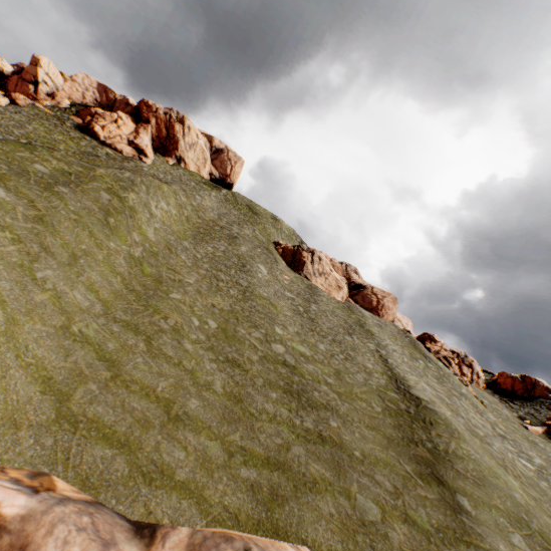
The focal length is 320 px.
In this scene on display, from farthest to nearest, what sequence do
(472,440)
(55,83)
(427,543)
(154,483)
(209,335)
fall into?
(55,83)
(472,440)
(209,335)
(427,543)
(154,483)

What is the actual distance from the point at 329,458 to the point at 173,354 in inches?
392

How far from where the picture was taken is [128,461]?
10.9 meters

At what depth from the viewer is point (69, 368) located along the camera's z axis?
506 inches

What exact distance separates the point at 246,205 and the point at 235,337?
5284 centimetres

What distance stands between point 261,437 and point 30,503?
11.3m

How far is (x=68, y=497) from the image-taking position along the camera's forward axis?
684 cm

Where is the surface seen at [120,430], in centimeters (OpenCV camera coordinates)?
(-571, 572, 1189)

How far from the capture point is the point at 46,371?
1192 centimetres

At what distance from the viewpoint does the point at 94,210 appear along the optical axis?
24.4 metres

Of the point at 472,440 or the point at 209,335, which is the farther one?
the point at 472,440

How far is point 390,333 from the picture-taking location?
150 feet

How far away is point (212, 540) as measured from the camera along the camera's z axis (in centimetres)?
765

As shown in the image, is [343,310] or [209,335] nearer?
[209,335]

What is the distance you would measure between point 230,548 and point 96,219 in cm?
2265

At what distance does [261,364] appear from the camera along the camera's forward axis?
2231 cm

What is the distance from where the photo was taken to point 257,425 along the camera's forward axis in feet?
53.9

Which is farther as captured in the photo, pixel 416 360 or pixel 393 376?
pixel 416 360

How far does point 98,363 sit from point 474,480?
2167cm

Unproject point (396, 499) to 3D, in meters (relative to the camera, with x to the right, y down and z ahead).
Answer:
(5.75, 10.59, 15.12)

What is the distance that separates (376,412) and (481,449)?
28.7 feet

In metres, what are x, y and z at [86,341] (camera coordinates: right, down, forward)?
(-8.63, 3.04, 14.76)

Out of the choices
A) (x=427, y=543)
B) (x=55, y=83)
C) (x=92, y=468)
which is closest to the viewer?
(x=92, y=468)
